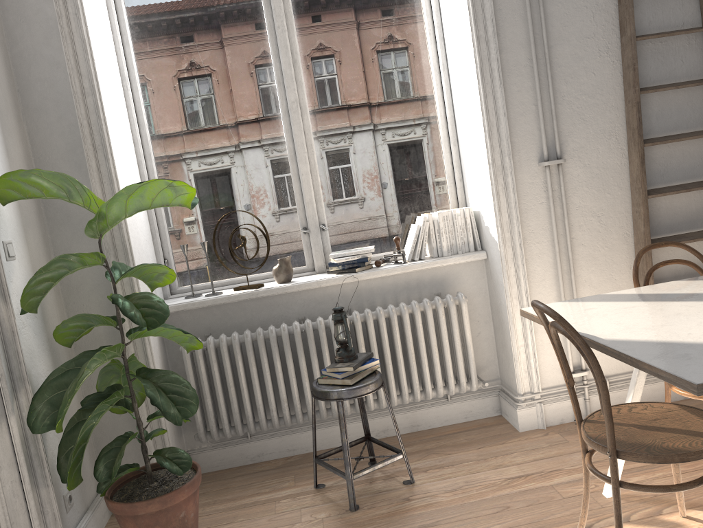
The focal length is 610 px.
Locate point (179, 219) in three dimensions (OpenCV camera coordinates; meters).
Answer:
(-0.96, -0.28, 3.40)

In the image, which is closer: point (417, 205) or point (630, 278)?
point (630, 278)

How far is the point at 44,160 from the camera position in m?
2.82

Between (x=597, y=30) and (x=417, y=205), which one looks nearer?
(x=597, y=30)

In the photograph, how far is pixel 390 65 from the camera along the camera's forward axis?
345 centimetres

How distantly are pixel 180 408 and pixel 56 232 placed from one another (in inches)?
42.9

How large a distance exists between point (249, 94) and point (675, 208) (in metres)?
2.36

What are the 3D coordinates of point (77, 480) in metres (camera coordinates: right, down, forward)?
(-1.07, 0.82, 2.37)

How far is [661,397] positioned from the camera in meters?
3.25

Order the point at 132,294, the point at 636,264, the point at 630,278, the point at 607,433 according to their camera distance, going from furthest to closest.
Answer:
1. the point at 630,278
2. the point at 636,264
3. the point at 132,294
4. the point at 607,433

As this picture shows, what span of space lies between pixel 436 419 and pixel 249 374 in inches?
42.1

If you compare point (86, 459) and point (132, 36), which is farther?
point (132, 36)

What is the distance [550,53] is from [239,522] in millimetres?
2669

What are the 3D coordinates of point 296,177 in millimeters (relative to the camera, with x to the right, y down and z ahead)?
(-312, -515, 3432)

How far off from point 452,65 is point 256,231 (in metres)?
1.43

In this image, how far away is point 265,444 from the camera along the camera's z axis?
3324 mm

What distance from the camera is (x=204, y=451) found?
3.29 meters

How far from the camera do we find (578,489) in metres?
2.54

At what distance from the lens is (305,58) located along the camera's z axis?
3.39 meters

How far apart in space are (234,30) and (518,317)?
7.13ft

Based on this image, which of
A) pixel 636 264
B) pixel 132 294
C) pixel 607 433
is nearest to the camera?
pixel 607 433

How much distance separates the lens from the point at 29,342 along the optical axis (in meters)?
2.48

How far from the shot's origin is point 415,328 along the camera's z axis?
10.8 feet
